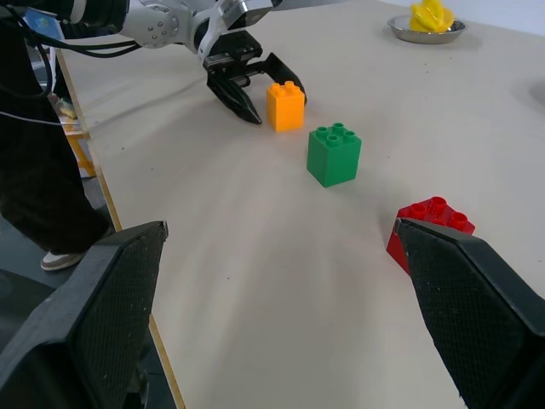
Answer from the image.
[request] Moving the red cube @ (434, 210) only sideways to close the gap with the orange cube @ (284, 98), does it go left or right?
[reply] Left.
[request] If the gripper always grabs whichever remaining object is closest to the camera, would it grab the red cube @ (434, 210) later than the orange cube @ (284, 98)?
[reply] No.
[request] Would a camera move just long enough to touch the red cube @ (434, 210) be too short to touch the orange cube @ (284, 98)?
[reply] Yes.
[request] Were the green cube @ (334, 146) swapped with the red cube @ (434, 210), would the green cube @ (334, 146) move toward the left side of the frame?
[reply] No.
